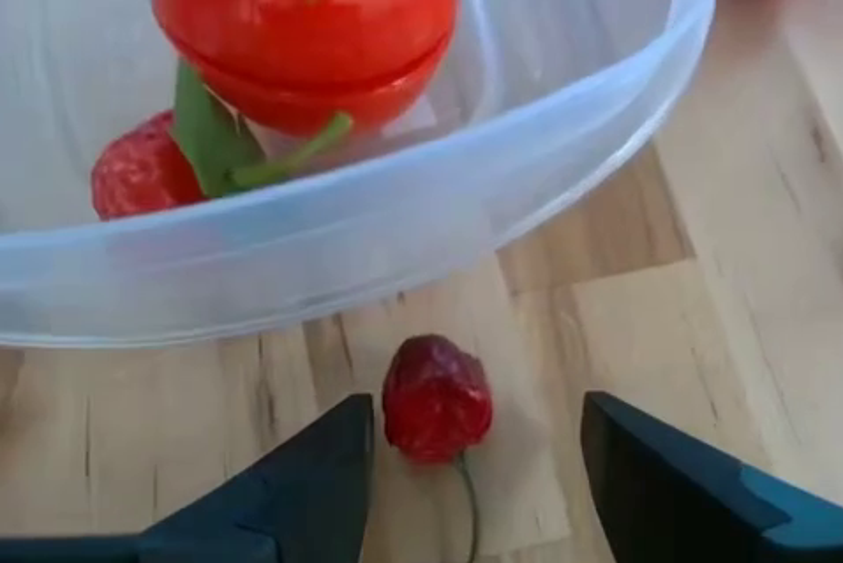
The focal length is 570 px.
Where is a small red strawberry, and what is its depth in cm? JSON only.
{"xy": [138, 168], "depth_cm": 9.1}
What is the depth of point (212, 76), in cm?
8.7
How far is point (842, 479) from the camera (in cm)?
11.9
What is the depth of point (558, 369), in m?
0.122
